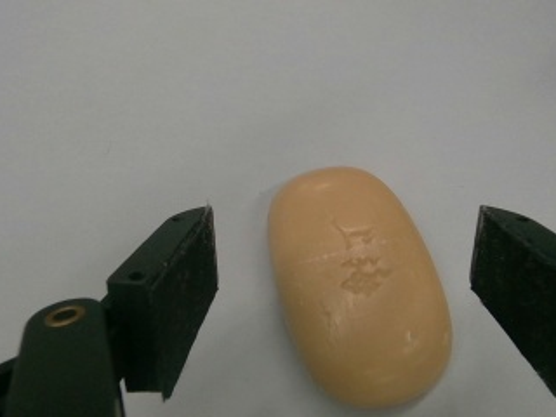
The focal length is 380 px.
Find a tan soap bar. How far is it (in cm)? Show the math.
Pixel: (362, 294)
Opposite edges: (285, 311), (431, 262)
Apparent size = sqrt((431 - 285)^2 + (311 - 262)^2) = 154 px
Physical size: about 5.6 cm
Depth = focal length * physical size / apparent size = 380 * 5.6 / 154 = 13.8 cm
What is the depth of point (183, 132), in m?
0.19
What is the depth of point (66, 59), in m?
0.22
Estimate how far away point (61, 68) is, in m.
0.22
